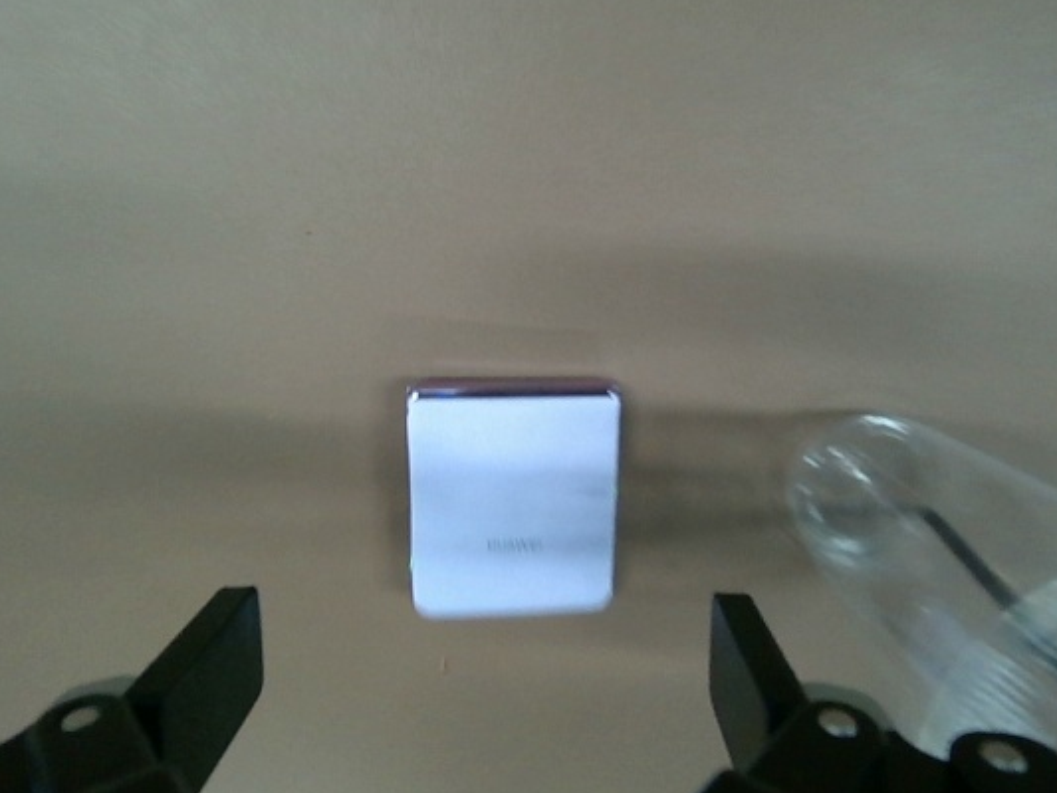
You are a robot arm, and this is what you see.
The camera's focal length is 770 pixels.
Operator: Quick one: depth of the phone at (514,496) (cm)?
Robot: 27.6 centimetres
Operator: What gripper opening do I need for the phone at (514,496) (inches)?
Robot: 2.9 inches
